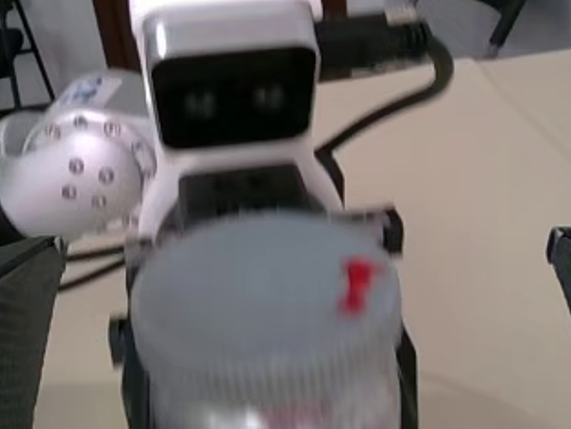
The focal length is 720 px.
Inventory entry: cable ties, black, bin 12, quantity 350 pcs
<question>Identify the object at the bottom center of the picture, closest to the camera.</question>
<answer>It is a jar with a grey, ridged screw-on lid.</answer>
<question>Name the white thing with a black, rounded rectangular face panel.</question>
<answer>A robot arm</answer>
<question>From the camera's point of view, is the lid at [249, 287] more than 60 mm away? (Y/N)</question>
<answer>Y.</answer>
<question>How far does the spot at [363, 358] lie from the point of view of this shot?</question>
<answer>Approximately 108 mm.</answer>
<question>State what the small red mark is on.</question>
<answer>The small red mark is on top of the grey lid.</answer>
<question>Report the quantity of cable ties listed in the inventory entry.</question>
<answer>The entry lists 350 pcs of cable ties.</answer>
